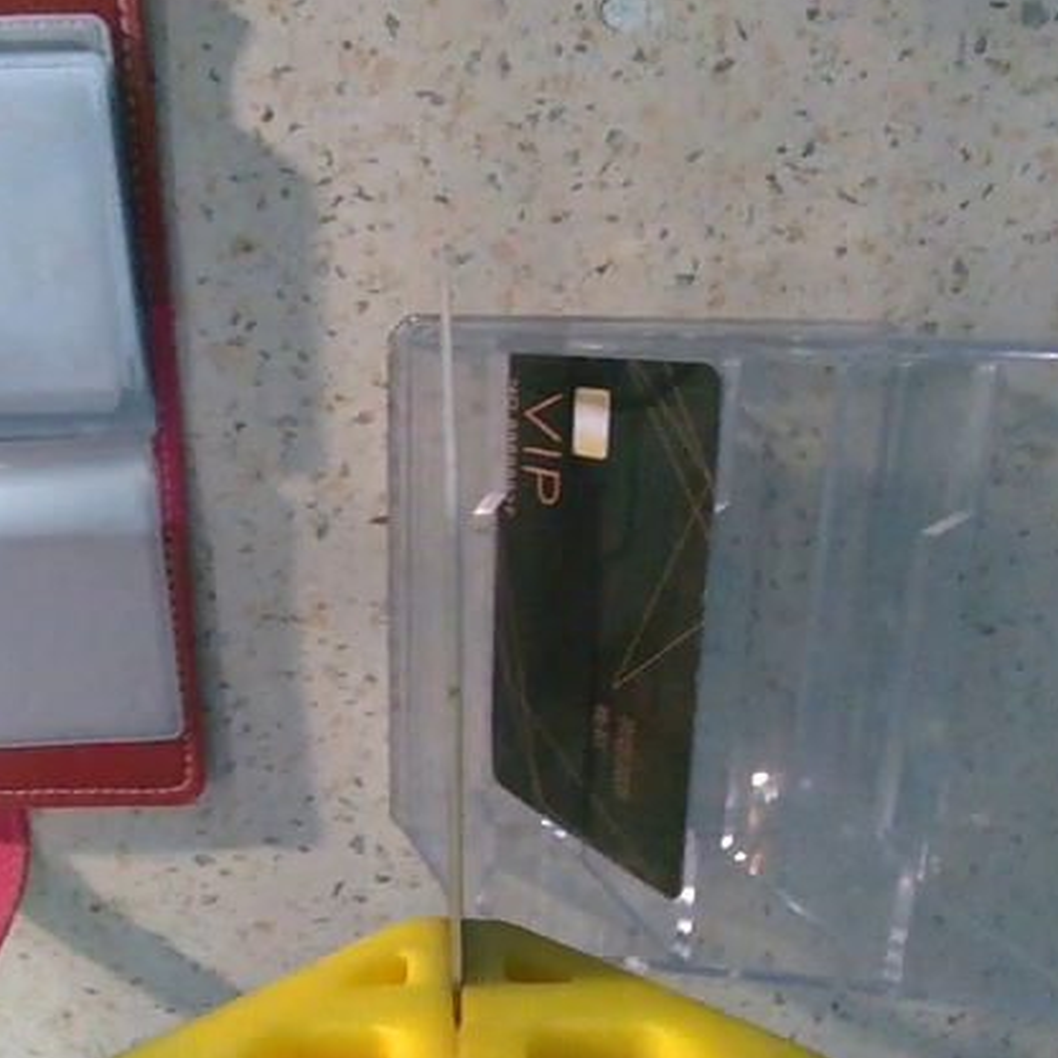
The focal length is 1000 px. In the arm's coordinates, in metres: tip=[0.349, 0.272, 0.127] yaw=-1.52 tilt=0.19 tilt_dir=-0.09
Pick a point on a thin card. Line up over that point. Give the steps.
Thin card: pixel (453, 489)
Going straight down, the gripper lands at: (439, 623)
Error right in the image: about 0.003 m
Error up in the image: about 0.028 m
Image right, in the arm's axes = (cos(yaw), sin(yaw)) = (cos(-1.52), sin(-1.52)) = (0.051, -0.999)
Image up, in the arm's axes = (-sin(yaw), cos(yaw)) = (0.999, 0.051)
Move = error right * image right + error up * image up = 0.003 * (0.051, -0.999) + 0.028 * (0.999, 0.051) = (0.028, -0.002) m
Goal = tip + move = (0.349, 0.272) + (0.028, -0.002) = (0.377, 0.270) m
Distance to move = sqrt(0.028^2 + (-0.002)^2) = 0.028 m
Lined up before moving (within 0.02 m)? 0.028 >= 0.02, so no
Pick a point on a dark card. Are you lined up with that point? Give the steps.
Dark card: pixel (606, 616)
Going straight down, the gripper lands at: (439, 623)
Error right in the image: about 0.028 m
Error up in the image: about 0.013 m
Image right, in the arm's axes = (cos(yaw), sin(yaw)) = (cos(-1.52), sin(-1.52)) = (0.051, -0.999)
Image up, in the arm's axes = (-sin(yaw), cos(yaw)) = (0.999, 0.051)
Move = error right * image right + error up * image up = 0.028 * (0.051, -0.999) + 0.013 * (0.999, 0.051) = (0.014, -0.027) m
Goal = tip + move = (0.349, 0.272) + (0.014, -0.027) = (0.363, 0.245) m
Distance to move = sqrt(0.014^2 + (-0.027)^2) = 0.030 m
Lined up (within 0.02 m)? 0.030 >= 0.02, so no
